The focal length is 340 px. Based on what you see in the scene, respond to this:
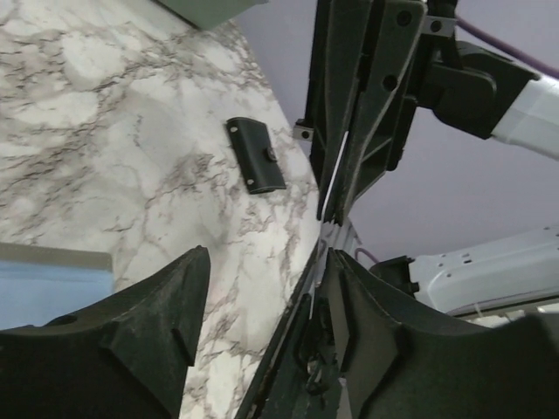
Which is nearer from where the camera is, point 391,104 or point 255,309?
point 391,104

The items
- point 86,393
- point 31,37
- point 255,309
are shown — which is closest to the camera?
point 86,393

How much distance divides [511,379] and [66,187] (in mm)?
275

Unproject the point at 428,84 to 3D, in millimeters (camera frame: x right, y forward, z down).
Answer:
(107, 248, -95)

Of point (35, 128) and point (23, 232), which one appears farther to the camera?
point (35, 128)

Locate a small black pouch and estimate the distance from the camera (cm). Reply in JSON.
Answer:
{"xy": [256, 155], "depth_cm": 46.1}

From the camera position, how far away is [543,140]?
275 mm

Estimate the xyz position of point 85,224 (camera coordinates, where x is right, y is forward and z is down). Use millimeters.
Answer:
(-142, 244, 8)

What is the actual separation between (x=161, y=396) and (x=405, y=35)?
193 mm

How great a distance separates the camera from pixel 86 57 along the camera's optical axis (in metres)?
0.30

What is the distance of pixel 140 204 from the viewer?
0.961 feet

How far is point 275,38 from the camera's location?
2.097 ft

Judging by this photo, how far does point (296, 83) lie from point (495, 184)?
0.42 m

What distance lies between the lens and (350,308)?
0.10 m

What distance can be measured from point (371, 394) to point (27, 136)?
26.4cm

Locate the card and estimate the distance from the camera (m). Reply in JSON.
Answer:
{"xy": [334, 174], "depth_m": 0.179}

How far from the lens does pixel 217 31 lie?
53.8cm

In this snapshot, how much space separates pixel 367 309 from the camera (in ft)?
0.27

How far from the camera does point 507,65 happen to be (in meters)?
0.25
